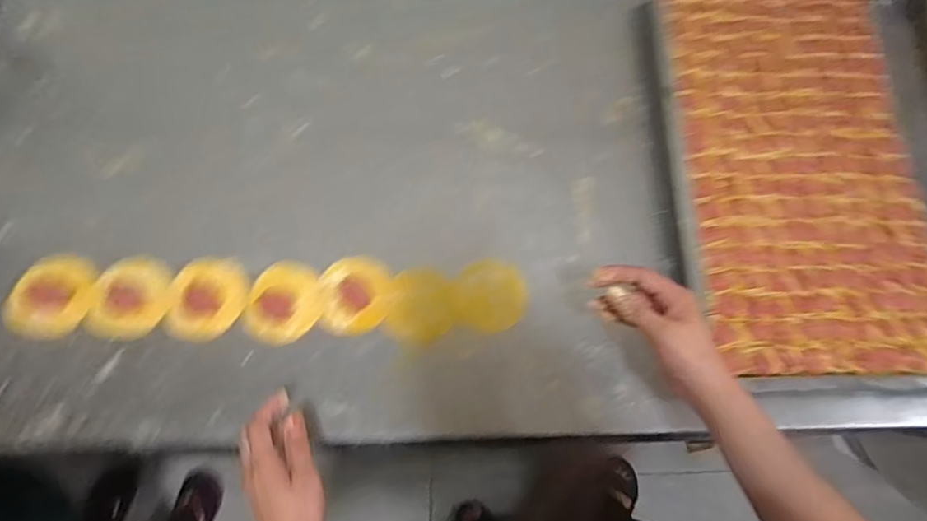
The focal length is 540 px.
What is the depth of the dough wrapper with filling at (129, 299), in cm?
57.9
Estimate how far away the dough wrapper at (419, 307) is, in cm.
61.5
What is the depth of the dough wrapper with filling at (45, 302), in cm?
58.6
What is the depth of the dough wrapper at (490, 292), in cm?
61.8
